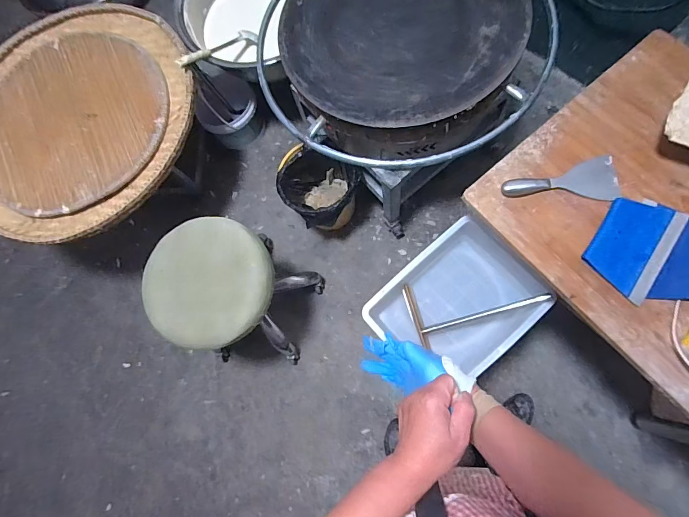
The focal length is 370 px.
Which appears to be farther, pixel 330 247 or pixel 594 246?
pixel 330 247

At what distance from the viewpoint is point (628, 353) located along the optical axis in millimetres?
669

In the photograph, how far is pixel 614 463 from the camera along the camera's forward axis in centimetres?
110.1

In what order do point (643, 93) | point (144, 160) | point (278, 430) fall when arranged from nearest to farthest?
point (643, 93) < point (144, 160) < point (278, 430)

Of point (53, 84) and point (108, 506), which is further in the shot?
point (108, 506)

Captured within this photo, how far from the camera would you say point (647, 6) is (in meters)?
1.066

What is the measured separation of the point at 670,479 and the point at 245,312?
126.3 centimetres

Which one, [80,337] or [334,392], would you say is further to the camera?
[80,337]

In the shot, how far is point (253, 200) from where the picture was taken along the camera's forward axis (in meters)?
1.470

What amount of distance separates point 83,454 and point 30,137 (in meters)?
1.082

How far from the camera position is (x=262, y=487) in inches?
47.97

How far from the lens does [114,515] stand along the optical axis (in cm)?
127.8

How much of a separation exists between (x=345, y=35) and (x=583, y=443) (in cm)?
132.6

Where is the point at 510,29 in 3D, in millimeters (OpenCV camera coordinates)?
(371, -512, 835)

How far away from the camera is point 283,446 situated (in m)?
1.233

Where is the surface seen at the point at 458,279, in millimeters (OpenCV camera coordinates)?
(293, 53, 960)

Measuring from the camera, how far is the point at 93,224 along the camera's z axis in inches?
39.82

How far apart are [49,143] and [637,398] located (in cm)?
188.8

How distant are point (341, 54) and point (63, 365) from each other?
149.9 cm

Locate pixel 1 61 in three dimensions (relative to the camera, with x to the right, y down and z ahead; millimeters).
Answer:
(-1072, -616, 1169)

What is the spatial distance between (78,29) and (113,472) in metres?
1.473

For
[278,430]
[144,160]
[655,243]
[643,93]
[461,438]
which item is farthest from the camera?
[278,430]

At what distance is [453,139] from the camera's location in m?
0.942
